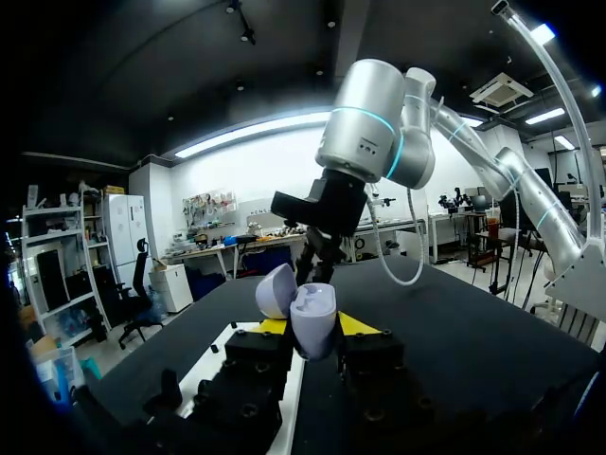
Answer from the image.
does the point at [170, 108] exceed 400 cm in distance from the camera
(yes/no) No.
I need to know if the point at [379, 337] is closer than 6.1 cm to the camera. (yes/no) No.
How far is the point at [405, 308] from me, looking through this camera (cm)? 32.5
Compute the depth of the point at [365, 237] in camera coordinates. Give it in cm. 289.0
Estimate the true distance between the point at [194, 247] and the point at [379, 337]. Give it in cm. 343.1
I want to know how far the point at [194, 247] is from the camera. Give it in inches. 111.8
